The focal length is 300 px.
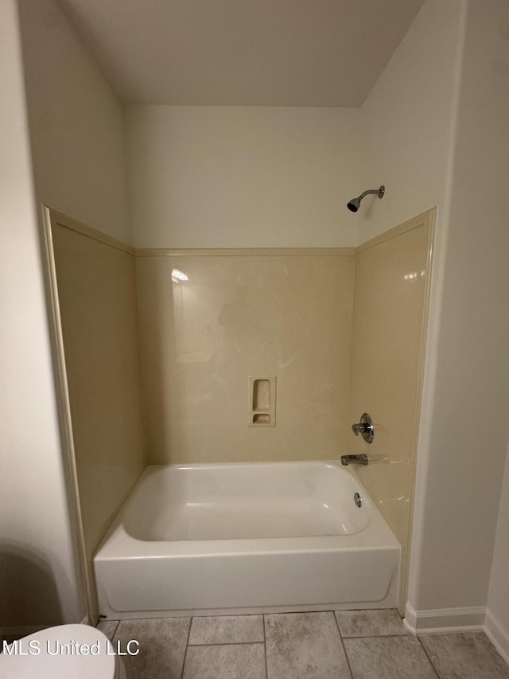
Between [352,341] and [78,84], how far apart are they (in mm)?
1813

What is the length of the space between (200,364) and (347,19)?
171 cm

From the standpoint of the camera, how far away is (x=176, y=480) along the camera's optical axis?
1.92 metres

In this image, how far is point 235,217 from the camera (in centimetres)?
174

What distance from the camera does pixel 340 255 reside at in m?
1.80

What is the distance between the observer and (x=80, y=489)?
1166mm

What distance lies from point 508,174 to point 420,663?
1.79 metres

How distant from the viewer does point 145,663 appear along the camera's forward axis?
1.13 metres

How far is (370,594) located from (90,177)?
7.13ft

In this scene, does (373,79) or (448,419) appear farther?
(373,79)

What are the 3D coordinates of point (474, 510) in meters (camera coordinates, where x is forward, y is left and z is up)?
(1.16, -0.86, -0.67)

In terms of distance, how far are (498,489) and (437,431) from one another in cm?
37

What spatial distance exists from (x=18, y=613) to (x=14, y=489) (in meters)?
0.54

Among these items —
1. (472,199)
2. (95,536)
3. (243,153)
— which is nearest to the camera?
(472,199)

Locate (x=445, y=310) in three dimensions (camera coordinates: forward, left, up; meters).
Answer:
(1.03, -0.67, 0.10)

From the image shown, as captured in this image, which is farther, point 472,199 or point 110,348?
point 110,348

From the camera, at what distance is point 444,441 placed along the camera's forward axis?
43.5 inches

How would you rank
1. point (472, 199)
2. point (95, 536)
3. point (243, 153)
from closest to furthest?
point (472, 199) → point (95, 536) → point (243, 153)

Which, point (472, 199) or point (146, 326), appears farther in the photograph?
point (146, 326)

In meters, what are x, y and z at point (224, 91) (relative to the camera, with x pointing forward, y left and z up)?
(1.53, 0.15, 1.28)

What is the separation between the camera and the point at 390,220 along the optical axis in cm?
135

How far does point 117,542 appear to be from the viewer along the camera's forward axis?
1303 millimetres

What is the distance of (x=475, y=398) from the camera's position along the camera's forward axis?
1093 mm
